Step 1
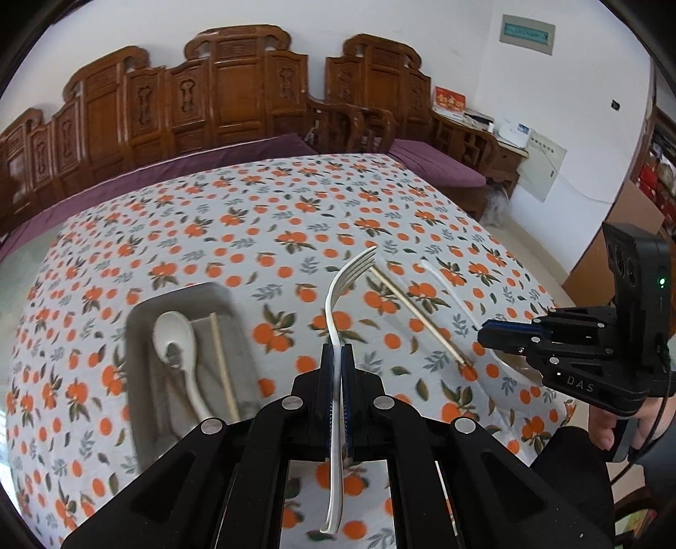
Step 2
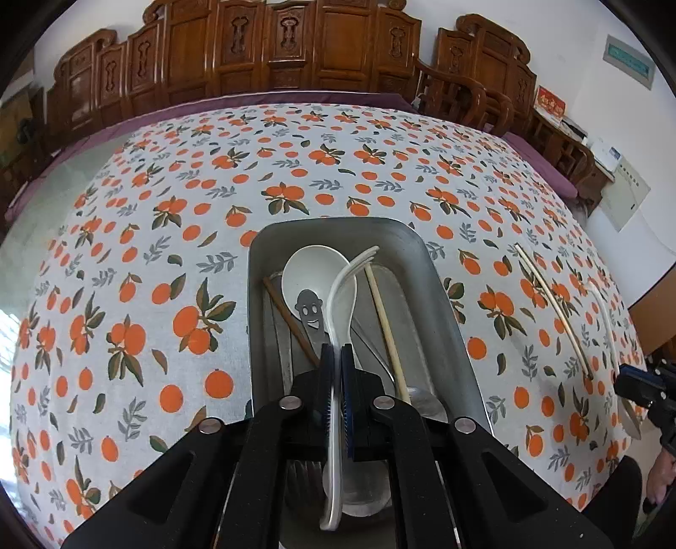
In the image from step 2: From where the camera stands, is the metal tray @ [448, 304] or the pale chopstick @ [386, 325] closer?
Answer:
The metal tray is nearer.
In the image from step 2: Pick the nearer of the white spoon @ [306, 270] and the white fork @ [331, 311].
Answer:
Should be the white fork.
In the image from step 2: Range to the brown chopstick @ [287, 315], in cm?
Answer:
About 18.9 cm.
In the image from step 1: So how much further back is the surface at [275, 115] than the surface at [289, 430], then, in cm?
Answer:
It's 96.7 cm farther away.
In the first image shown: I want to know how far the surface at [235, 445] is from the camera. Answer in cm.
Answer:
It's about 6.5 cm away.
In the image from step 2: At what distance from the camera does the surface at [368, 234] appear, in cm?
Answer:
About 19.4 cm from the camera.
